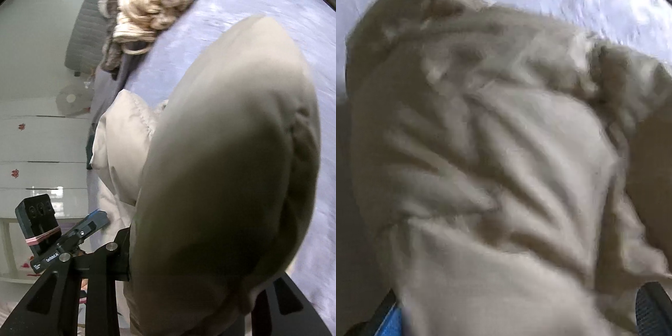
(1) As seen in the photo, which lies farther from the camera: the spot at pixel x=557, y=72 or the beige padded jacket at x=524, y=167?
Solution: The spot at pixel x=557, y=72.
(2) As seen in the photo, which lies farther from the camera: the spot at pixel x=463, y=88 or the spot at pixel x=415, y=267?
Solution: The spot at pixel x=463, y=88.
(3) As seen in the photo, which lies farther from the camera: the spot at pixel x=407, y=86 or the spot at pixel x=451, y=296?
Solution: The spot at pixel x=407, y=86.
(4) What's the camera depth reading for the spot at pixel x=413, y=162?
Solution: 13.9 centimeters.
